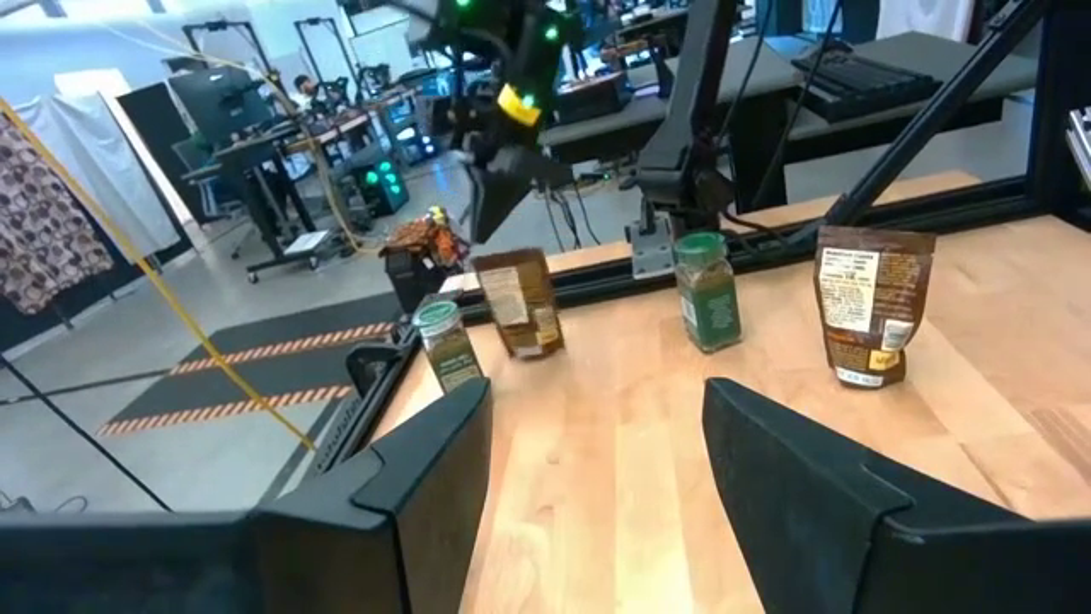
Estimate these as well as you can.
> What is the longest dimension of the packet at <873, 263>? [cm]
Around 12.0 cm, longest side.
> In this picture, how far from the camera is the packet at <873, 263>? [cm]
It's roughly 40.5 cm from the lens.
